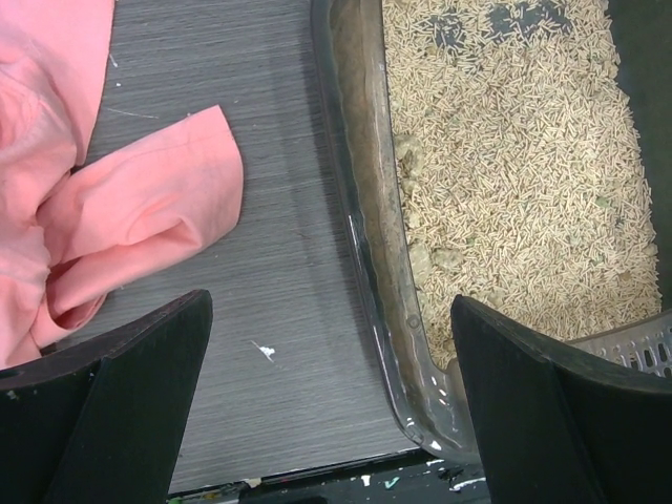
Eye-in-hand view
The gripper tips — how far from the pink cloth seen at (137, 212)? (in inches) 7.5 in
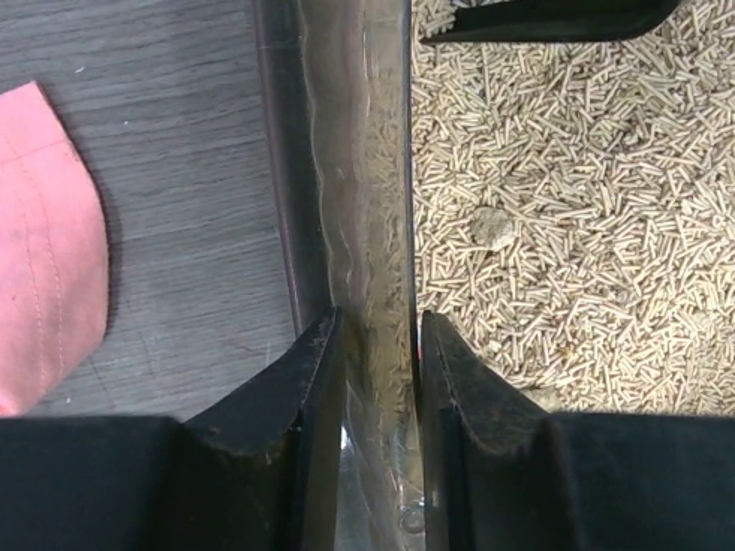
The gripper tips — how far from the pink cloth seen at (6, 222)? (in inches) 5.2 in
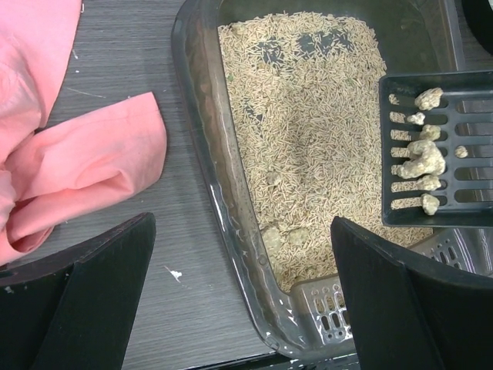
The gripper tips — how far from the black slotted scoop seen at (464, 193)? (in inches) 6.2 in
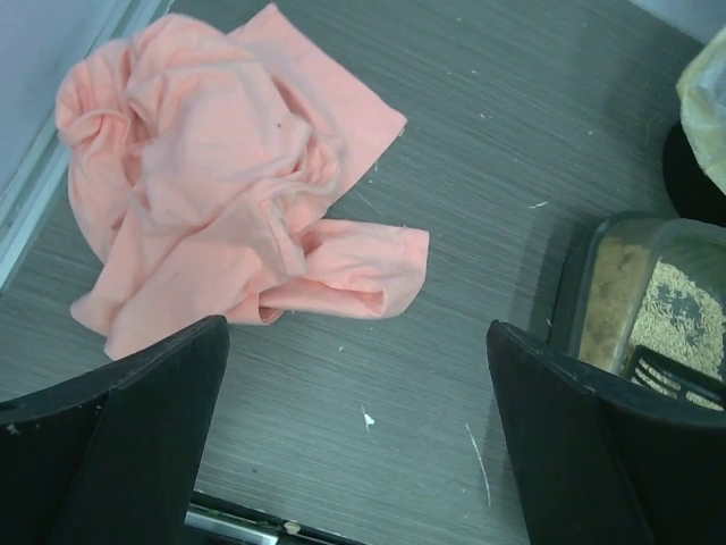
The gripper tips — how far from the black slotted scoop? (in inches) 16.9 in
